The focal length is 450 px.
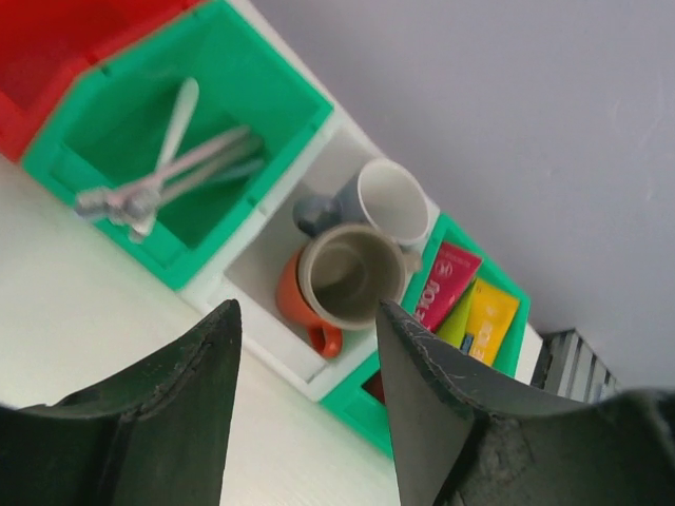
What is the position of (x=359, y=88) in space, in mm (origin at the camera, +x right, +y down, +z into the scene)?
(24, -190, 524)

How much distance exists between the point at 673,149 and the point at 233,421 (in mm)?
438

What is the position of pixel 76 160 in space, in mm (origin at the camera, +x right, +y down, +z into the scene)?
(-153, -54, 256)

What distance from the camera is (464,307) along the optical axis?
375mm

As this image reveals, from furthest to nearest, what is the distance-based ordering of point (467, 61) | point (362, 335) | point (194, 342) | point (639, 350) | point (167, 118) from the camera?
1. point (639, 350)
2. point (467, 61)
3. point (167, 118)
4. point (362, 335)
5. point (194, 342)

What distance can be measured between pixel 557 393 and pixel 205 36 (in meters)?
0.511

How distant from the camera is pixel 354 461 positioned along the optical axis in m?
0.345

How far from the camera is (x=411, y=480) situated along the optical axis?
0.311 ft

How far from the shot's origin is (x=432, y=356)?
95 mm

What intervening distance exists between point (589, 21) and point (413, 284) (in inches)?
10.69

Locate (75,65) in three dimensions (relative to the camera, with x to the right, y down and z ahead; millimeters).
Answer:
(-148, -106, 247)

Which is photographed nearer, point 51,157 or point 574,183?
point 51,157

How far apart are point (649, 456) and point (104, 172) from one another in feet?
1.106

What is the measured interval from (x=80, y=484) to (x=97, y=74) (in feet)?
0.857

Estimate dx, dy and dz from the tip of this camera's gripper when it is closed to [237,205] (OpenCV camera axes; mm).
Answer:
(-52, -48, 128)

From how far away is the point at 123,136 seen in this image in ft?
1.060

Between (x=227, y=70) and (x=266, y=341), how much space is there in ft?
0.707

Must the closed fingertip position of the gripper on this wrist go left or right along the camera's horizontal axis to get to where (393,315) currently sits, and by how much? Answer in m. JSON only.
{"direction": "right", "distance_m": 0.025}

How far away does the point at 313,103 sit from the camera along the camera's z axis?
348mm

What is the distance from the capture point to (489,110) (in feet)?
1.551

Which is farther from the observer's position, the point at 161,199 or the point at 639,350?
the point at 639,350

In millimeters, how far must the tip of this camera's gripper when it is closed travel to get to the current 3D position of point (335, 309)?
162

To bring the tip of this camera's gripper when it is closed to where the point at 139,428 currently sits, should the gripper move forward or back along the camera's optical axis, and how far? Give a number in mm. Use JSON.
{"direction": "back", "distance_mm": 90}

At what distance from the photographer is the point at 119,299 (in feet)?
0.943

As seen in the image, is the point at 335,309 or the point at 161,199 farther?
the point at 335,309

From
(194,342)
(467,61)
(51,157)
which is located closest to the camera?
(194,342)

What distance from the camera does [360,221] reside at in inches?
12.77
